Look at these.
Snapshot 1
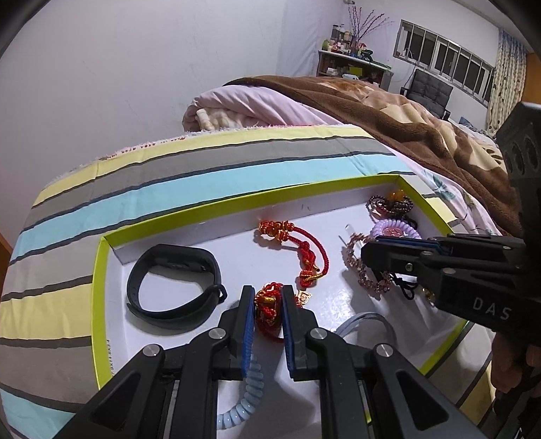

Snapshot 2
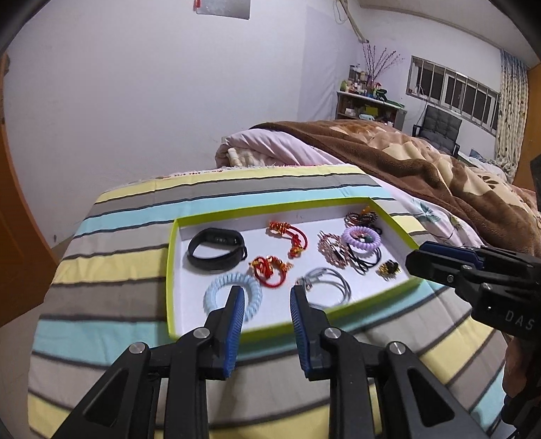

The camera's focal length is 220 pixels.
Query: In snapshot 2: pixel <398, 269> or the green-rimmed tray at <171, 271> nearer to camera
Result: The green-rimmed tray at <171, 271>
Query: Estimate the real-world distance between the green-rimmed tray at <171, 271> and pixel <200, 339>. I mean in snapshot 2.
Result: About 13.1 centimetres
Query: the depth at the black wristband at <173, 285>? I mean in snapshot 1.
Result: About 13.1 centimetres
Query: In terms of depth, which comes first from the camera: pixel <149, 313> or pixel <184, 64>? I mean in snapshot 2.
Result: Pixel <149, 313>
